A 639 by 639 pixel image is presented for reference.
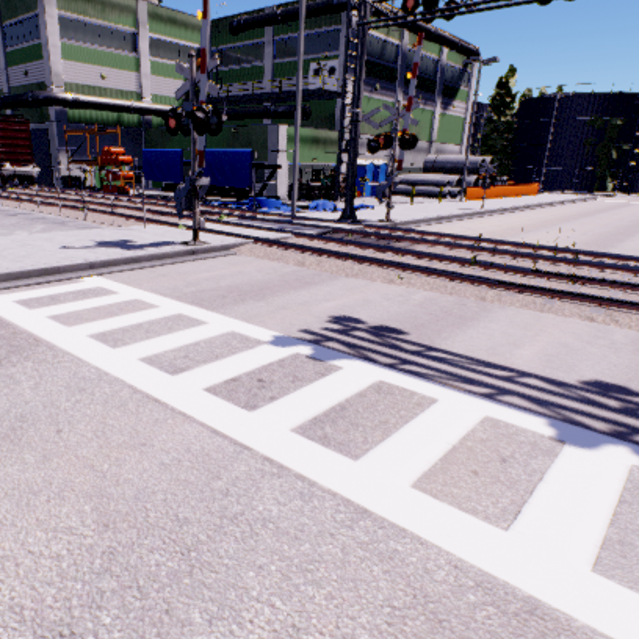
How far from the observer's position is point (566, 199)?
158ft

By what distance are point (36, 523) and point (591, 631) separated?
388 centimetres

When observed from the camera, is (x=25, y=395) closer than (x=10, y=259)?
Yes

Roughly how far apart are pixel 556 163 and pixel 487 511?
77277 mm

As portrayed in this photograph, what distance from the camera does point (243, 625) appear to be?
2.98m

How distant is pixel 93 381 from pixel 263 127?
3328cm

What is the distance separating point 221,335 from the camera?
800cm

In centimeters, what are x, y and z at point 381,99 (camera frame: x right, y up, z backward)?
(512, 1908, -4479)

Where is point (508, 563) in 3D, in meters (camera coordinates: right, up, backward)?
(1.34, -1.76, -3.71)

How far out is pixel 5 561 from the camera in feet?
10.7

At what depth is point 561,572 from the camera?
3.68 m

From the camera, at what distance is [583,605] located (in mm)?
3411

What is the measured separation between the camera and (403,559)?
364cm

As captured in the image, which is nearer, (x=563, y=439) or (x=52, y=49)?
(x=563, y=439)

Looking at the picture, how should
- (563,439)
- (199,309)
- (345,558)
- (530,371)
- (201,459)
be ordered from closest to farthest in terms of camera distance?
1. (345,558)
2. (201,459)
3. (563,439)
4. (530,371)
5. (199,309)

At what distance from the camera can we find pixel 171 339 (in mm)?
7719

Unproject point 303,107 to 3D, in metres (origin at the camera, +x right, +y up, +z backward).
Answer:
(-1.59, 17.61, -42.23)

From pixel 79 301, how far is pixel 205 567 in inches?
295

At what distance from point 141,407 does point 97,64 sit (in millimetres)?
43400

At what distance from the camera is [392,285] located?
12.1 metres

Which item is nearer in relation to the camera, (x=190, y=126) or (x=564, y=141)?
(x=190, y=126)

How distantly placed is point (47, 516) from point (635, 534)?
15.2ft

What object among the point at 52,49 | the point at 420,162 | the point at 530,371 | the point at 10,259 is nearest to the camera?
the point at 530,371
